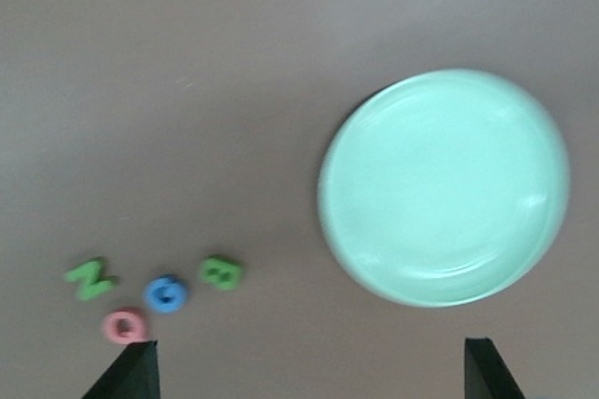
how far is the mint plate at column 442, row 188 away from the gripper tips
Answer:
About 0.299 m.
